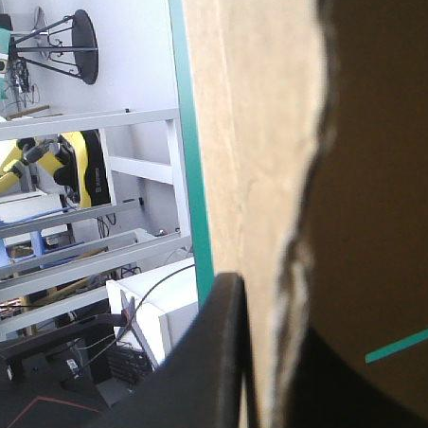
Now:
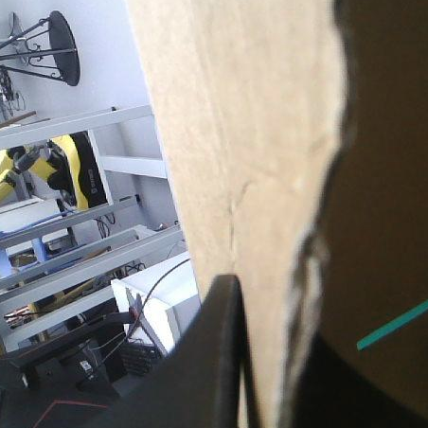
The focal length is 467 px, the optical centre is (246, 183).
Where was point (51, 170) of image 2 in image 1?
[58, 165]
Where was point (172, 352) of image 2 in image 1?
on the gripper
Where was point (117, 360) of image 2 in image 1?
[103, 362]
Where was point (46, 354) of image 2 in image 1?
[34, 348]
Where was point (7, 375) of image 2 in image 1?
out of view
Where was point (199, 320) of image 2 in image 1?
on the gripper
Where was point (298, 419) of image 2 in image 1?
on the gripper
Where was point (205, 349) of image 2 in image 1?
on the gripper
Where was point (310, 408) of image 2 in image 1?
on the gripper
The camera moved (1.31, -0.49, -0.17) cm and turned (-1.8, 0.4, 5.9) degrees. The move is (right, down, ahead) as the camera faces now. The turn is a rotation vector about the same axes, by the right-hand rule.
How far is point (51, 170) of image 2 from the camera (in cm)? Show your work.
Match in image 1: (58, 165)
Lens distortion: small
With the camera's turn undone = (58, 165) rotated by (1.8, -0.4, -5.9) degrees = (52, 170)
Shift in x = 52 - 51 = 1 px, too small to triangulate
Depth by eye ≈ 399.1 cm
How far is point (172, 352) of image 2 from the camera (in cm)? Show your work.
Match in image 1: it moves with the camera, so can't triangulate
Depth by eye ≈ 8.1 cm
